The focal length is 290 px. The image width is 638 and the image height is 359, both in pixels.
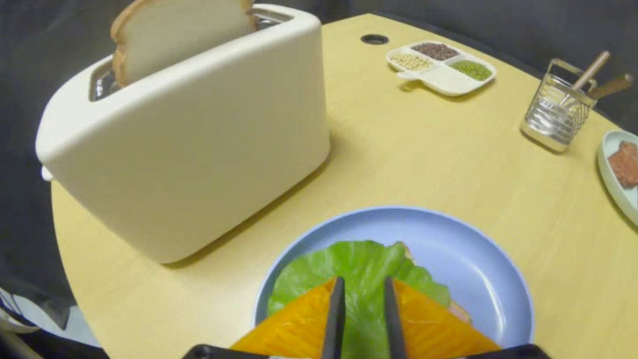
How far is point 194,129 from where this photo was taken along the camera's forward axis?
0.17 metres

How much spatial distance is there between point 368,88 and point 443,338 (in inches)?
15.43

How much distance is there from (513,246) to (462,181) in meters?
0.10

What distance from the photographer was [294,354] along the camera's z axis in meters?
0.08

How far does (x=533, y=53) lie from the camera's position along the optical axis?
0.46 m

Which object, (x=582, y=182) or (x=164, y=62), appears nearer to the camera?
(x=164, y=62)

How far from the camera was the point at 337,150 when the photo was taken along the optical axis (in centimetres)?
33.5

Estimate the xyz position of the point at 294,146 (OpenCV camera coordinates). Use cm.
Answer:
(-2.2, -3.2, 25.1)

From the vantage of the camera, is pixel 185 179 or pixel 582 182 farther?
pixel 582 182

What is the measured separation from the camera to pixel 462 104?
1.215 feet

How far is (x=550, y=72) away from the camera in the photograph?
317 mm

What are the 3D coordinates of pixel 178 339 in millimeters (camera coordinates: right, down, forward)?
(-141, 169, 211)

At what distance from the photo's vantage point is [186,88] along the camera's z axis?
0.490ft

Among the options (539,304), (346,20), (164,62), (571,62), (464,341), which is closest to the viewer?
(464,341)

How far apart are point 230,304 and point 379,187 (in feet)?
0.65

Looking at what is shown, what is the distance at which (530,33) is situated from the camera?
0.43 meters

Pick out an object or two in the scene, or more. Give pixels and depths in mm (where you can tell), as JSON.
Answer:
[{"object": "round wooden table", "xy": [423, 150], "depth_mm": 323}, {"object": "leafy greens", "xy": [356, 266]}, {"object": "cream toaster", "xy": [200, 141], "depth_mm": 182}, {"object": "blue plate", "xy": [485, 257], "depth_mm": 207}]

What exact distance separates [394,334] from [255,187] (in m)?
0.19
